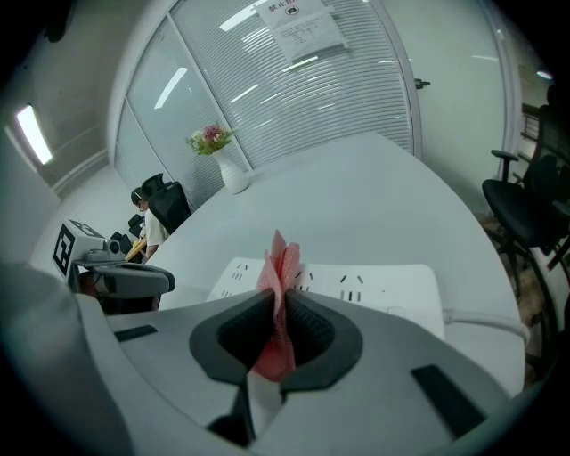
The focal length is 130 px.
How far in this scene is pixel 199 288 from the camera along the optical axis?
21.5cm

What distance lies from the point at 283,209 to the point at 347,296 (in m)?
0.232

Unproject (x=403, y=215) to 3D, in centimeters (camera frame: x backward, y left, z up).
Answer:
(-15.2, -17.4, 1.2)

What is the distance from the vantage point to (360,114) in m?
0.565

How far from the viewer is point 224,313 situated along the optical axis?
63 mm

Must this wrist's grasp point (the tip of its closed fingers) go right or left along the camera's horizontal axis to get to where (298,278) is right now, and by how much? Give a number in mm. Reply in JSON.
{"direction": "right", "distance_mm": 25}

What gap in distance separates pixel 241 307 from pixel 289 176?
1.493 ft

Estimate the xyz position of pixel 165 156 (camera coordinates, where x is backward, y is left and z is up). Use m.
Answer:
(-1.192, 1.361, 0.805)

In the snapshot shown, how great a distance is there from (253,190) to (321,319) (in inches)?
20.33

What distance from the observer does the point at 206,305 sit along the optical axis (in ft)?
0.228

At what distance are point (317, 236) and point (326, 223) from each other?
3.0cm

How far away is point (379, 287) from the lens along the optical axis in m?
0.088

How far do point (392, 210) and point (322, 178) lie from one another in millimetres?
209

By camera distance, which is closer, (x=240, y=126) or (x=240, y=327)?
(x=240, y=327)

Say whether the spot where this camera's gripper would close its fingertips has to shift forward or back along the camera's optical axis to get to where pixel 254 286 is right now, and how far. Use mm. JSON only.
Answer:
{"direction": "forward", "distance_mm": 33}

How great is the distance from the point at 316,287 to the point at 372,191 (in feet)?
0.702

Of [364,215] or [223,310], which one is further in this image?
[364,215]

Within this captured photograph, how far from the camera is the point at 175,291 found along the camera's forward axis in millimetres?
234

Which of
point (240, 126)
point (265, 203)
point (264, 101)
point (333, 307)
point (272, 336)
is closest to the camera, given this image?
point (333, 307)

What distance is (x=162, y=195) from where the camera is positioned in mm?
937

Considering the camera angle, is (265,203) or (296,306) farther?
(265,203)

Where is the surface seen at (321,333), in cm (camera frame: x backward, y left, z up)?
(-6.3, -2.3, -6.2)

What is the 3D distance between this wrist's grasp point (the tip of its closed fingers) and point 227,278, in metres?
0.089

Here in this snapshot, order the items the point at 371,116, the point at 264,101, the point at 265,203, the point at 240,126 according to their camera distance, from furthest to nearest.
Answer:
the point at 240,126 → the point at 264,101 → the point at 371,116 → the point at 265,203

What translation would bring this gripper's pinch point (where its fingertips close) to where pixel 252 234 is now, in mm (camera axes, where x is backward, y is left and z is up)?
(-169, 52, 32)

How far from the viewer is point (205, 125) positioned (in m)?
0.861

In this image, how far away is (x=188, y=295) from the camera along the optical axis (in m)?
0.210
